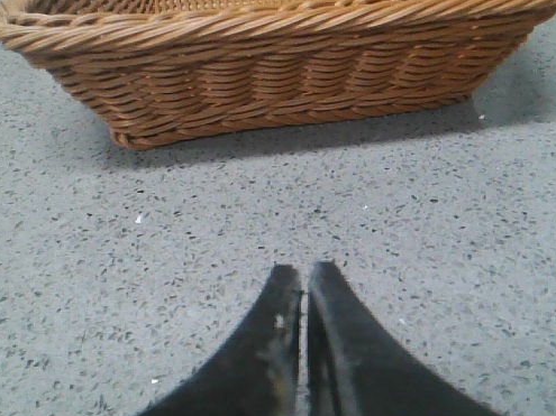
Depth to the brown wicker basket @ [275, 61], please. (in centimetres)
Roughly 21.4 cm from the viewpoint.
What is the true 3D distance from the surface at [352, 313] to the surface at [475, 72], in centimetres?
About 19.0 cm, straight-line.
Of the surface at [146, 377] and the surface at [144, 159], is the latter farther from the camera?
yep
